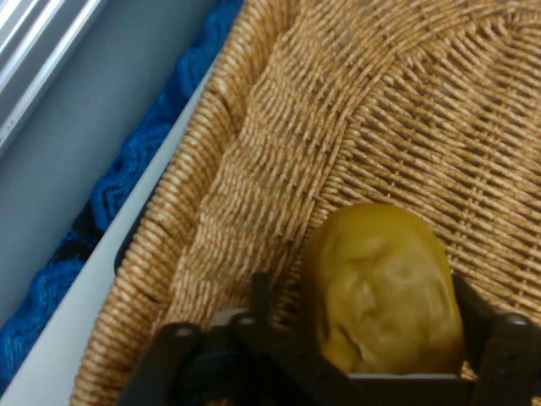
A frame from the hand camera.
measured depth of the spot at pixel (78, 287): 23.0 centimeters
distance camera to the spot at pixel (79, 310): 22.8 centimeters
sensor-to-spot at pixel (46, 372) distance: 22.3 centimeters
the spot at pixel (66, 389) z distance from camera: 22.1 centimeters
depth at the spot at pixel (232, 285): 20.7 centimeters
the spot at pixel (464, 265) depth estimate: 20.8 centimeters
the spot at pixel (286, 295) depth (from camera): 20.9 centimeters
